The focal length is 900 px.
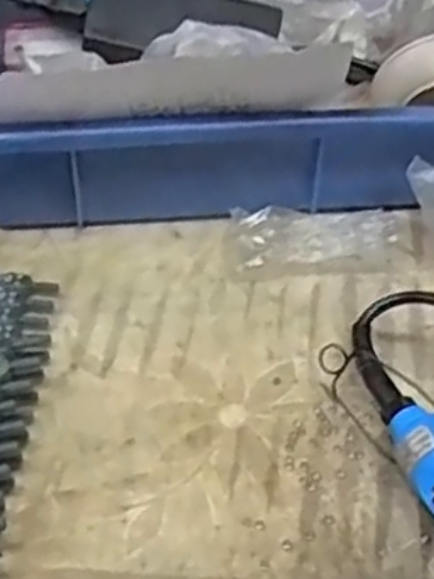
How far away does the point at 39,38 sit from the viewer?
2.410 feet

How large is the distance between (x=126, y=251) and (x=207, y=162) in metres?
0.07

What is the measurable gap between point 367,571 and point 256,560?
0.05 metres

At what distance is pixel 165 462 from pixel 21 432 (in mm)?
72

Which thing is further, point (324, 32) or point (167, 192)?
point (324, 32)

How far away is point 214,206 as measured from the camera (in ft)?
1.91

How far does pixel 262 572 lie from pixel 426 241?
262 mm

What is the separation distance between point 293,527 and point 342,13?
0.40m

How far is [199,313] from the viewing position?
1.742 feet

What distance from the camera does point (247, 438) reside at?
459mm

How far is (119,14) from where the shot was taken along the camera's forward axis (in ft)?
2.03

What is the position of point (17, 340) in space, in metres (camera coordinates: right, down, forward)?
(-0.108, 0.028, 0.492)

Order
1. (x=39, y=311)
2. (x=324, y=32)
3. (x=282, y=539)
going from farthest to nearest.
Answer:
(x=324, y=32) > (x=39, y=311) > (x=282, y=539)

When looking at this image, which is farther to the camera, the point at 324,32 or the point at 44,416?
the point at 324,32

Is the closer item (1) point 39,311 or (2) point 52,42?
(1) point 39,311

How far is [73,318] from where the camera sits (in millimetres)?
523

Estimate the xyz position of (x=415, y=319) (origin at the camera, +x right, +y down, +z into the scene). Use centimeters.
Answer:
(11.7, 1.8, 53.2)

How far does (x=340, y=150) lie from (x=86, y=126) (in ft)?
0.49

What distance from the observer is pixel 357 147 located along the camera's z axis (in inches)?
21.70

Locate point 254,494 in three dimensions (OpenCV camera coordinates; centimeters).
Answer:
(1.8, 10.0, 43.2)

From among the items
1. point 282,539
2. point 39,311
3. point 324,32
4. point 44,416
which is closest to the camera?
point 282,539

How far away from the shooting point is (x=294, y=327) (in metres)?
0.52

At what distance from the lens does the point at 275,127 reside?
54.0cm
